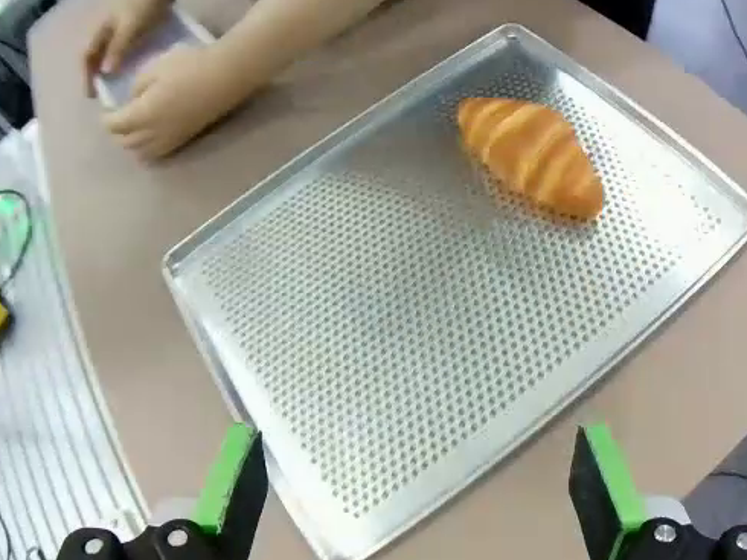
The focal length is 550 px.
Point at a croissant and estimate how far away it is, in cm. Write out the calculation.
Pixel: (523, 139)
Edges: (504, 183), (566, 120)
Size in the image = √((566 − 504)² + (183 − 120)²) = 88 px
Physical size ≈ 6.8 cm
Depth = focal length × physical size / size in the image = 550 × 6.8 / 88 = 42.5 cm
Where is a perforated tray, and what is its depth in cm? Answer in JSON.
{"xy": [383, 310], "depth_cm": 40.2}
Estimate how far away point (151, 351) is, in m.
0.430
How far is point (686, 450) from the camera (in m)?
0.317
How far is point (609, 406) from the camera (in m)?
0.340
